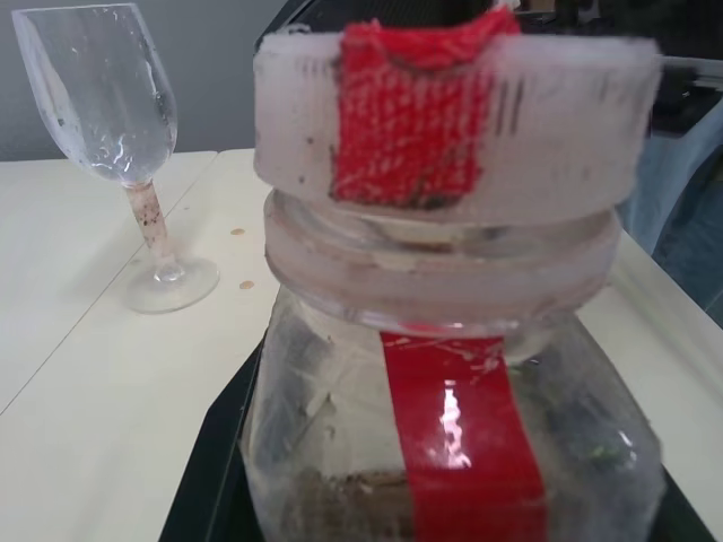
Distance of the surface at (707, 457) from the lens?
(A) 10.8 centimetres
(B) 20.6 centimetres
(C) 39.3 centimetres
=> (B) 20.6 centimetres
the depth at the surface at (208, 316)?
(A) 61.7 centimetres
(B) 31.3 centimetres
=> (B) 31.3 centimetres
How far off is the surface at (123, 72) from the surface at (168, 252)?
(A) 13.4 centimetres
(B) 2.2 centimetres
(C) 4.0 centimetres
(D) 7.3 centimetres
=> (A) 13.4 centimetres
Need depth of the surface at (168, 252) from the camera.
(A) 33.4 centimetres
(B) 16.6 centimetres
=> (A) 33.4 centimetres
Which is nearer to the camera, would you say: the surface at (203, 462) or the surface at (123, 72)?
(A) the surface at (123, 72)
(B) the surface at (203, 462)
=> (B) the surface at (203, 462)
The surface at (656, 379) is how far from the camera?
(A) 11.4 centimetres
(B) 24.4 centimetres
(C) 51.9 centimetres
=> (B) 24.4 centimetres
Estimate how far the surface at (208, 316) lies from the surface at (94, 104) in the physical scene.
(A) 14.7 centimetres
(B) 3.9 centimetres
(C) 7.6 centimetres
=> (A) 14.7 centimetres
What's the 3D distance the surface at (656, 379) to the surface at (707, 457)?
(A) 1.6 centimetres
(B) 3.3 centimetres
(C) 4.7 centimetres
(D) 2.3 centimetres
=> (C) 4.7 centimetres
